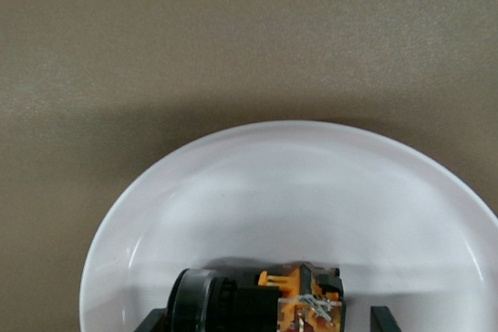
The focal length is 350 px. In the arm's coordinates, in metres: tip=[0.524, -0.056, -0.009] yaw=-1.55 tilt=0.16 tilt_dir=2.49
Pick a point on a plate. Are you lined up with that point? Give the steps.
Plate: at (329, 194)
Going straight down, the gripper lands at: (270, 315)
Gap right in the image ~ 0.027 m
Gap up in the image ~ 0.059 m
Image right, in the arm's axes = (cos(yaw), sin(yaw)) = (cos(-1.55), sin(-1.55)) = (0.021, -1.000)
Image up, in the arm's axes = (-sin(yaw), cos(yaw)) = (1.000, 0.021)
Move = gap right * image right + gap up * image up = 0.027 * (0.021, -1.000) + 0.059 * (1.000, 0.021) = (0.060, -0.026) m
New position = tip + move = (0.524, -0.056) + (0.060, -0.026) = (0.584, -0.082) m
Length of the move = sqrt(0.060**2 + (-0.026)**2) = 0.065 m
Lined up (within 0.02 m)? 0.065 >= 0.02, so no
